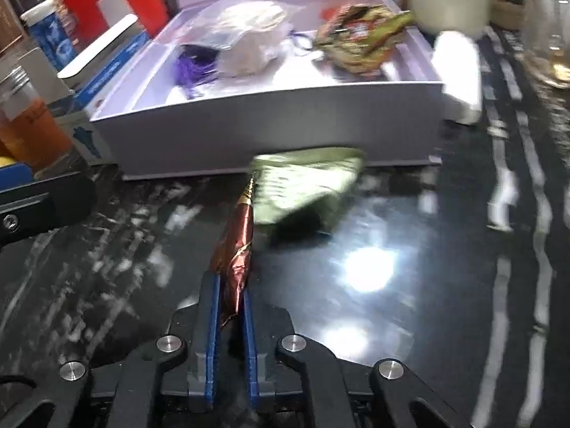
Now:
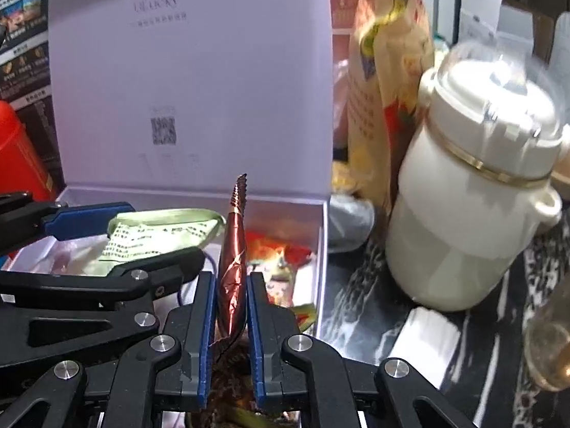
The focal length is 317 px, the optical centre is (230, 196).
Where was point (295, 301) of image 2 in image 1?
hidden
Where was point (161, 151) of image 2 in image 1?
out of view
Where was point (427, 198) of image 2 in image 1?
out of view
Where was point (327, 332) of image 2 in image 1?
hidden
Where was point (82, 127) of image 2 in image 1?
out of view
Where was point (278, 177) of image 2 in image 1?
out of view
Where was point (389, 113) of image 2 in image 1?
out of view
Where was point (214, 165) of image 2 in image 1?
out of view
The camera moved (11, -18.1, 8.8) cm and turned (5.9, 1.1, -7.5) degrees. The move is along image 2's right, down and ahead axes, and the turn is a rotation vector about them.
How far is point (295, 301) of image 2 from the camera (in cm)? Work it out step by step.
Match in image 1: hidden, so can't triangulate
Estimated depth ≈ 19.6 cm
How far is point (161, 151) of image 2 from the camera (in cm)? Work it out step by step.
Match in image 1: out of view, so can't triangulate
Estimated depth ≈ 21.4 cm
